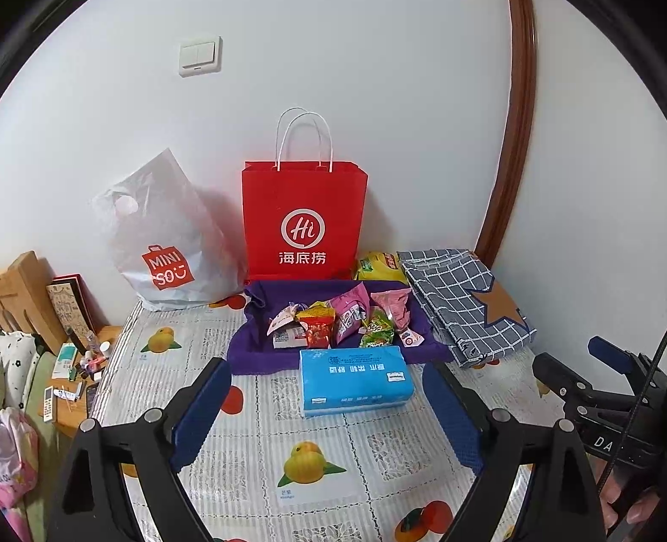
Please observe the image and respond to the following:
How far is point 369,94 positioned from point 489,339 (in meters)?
0.574

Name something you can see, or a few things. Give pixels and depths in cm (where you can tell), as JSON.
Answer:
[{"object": "purple cloth tray", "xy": [254, 335], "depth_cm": 41.8}, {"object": "fruit-print tablecloth", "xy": [309, 462], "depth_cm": 26.5}, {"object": "yellow snack bag", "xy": [380, 267], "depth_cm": 61.8}, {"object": "red paper bag", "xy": [303, 224], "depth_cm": 49.4}, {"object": "blue tissue pack", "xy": [354, 379], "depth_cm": 32.6}, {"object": "cluttered bedside stand", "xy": [75, 377]}]

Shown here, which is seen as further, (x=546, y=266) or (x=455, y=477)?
(x=546, y=266)

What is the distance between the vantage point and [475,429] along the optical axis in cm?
6.1

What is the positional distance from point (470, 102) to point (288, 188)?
0.523 metres

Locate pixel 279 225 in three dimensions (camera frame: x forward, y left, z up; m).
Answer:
(0.487, 0.102, 0.088)

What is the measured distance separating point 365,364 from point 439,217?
50.2 centimetres

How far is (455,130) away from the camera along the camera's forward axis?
544mm

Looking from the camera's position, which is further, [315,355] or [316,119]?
[316,119]

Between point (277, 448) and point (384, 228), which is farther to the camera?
point (384, 228)

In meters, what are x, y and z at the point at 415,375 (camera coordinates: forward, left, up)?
(0.404, -0.140, -0.176)

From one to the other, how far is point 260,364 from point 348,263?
0.283 meters

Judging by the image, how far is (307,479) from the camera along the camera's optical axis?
243mm

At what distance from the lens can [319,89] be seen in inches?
17.57

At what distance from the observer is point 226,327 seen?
1.514ft

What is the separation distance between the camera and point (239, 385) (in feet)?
1.173

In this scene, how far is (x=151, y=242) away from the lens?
0.385 metres

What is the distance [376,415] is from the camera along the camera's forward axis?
13.32 inches
